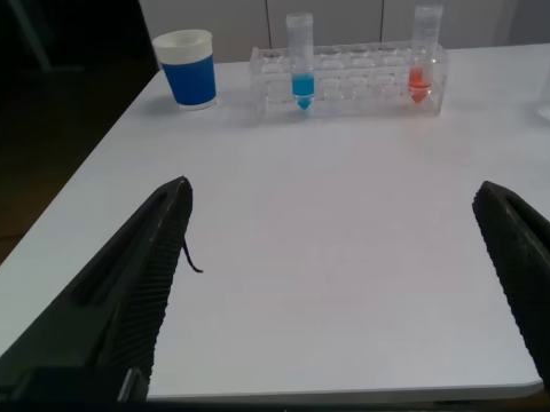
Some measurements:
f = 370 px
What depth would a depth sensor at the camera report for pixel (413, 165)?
38.0 centimetres

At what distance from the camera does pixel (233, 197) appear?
36.9 centimetres

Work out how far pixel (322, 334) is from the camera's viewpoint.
24.5 centimetres

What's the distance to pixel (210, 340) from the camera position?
25.1 centimetres

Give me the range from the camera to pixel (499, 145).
39.3 centimetres

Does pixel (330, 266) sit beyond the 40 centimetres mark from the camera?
no

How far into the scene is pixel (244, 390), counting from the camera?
22.3 centimetres

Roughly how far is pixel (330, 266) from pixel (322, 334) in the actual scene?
6.0 centimetres

